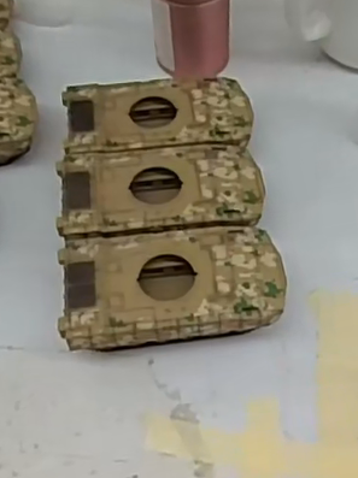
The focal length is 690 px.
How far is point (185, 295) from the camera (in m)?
0.302
